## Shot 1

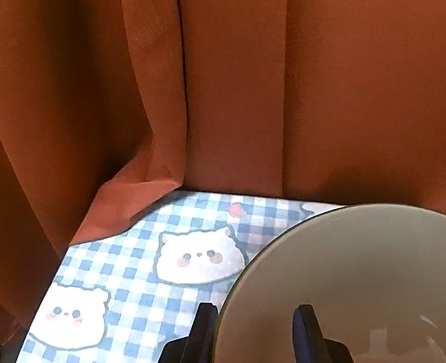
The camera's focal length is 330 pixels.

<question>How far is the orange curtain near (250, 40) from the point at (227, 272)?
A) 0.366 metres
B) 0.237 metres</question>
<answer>B)</answer>
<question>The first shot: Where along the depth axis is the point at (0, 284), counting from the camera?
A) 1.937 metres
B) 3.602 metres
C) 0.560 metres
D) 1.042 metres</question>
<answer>C)</answer>
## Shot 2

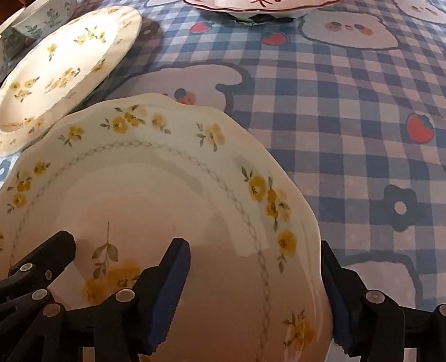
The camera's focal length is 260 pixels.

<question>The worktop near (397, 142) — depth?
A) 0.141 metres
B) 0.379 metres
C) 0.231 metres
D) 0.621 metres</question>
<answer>A)</answer>
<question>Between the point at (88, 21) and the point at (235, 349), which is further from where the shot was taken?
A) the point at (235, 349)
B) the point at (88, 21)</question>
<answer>B)</answer>
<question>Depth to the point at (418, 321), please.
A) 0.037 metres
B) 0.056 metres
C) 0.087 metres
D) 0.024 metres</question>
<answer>B)</answer>
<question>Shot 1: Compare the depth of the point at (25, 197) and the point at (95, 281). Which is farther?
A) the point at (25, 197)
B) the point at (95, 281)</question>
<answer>A)</answer>
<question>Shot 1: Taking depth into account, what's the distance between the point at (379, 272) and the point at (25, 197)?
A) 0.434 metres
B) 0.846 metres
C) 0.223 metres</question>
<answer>A)</answer>
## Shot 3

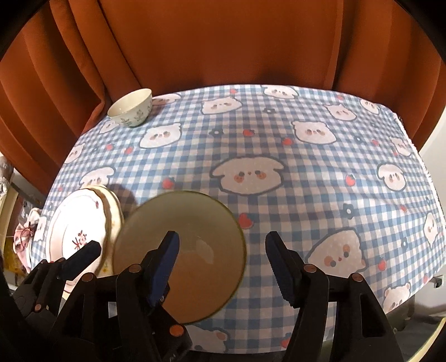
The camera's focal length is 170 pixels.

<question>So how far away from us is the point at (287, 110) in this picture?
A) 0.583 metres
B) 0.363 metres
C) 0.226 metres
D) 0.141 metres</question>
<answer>B)</answer>
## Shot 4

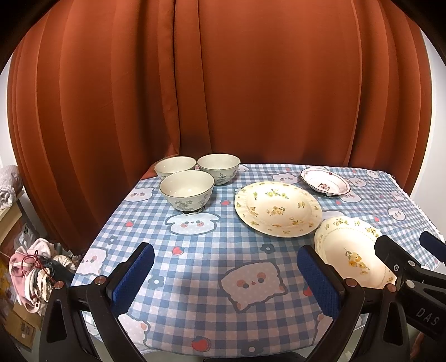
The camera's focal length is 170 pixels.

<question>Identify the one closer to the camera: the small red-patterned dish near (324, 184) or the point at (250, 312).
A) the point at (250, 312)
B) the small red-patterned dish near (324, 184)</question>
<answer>A)</answer>
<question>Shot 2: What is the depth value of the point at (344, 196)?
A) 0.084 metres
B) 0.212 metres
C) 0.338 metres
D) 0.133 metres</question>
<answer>D)</answer>
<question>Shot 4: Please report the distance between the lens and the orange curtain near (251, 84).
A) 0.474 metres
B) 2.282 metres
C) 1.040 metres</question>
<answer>A)</answer>
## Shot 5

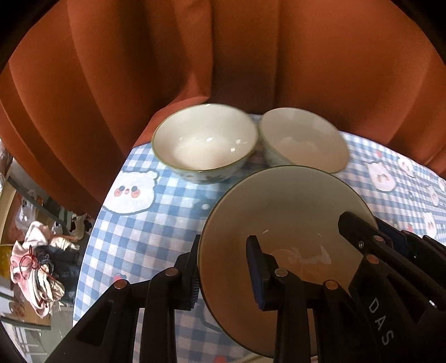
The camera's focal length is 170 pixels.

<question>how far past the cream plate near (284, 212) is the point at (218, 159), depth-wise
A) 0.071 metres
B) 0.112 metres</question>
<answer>B)</answer>
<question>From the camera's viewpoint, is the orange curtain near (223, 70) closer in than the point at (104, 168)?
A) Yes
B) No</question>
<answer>A)</answer>
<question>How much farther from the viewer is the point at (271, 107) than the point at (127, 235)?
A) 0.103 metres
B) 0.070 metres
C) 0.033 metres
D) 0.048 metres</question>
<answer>A)</answer>
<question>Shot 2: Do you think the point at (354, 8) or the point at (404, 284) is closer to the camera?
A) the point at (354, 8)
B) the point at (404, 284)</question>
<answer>B)</answer>
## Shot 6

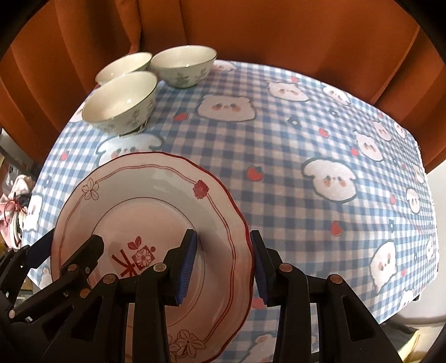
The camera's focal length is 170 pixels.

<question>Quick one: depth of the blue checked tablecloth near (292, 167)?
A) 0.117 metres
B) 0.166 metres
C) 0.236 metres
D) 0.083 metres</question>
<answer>C)</answer>
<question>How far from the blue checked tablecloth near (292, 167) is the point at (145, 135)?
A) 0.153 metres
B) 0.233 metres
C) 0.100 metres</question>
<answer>B)</answer>
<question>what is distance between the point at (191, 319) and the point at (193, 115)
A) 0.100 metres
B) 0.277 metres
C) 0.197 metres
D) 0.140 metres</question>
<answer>B)</answer>
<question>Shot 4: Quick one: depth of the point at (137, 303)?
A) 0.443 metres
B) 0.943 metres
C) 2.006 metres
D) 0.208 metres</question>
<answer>D)</answer>
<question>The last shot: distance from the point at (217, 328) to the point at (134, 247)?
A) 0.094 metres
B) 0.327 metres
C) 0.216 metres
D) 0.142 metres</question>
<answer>A)</answer>
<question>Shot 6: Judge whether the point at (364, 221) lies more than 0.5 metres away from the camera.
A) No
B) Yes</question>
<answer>A)</answer>
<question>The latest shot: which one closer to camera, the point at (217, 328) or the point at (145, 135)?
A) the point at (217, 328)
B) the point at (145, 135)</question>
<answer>A)</answer>
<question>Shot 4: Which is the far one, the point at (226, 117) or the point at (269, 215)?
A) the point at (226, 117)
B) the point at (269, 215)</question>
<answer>A)</answer>
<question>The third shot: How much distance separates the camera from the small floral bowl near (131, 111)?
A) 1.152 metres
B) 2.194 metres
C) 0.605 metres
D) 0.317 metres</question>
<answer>D)</answer>
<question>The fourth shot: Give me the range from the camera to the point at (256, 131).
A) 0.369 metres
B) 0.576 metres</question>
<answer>B)</answer>
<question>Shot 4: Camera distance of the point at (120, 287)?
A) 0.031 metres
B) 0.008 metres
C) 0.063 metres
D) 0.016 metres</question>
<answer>C)</answer>
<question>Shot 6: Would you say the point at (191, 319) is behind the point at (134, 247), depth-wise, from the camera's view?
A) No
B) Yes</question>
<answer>A)</answer>
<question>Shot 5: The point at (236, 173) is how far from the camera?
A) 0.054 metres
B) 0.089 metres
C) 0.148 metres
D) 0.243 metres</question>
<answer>D)</answer>
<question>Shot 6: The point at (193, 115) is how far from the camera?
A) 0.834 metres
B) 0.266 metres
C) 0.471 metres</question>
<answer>B)</answer>
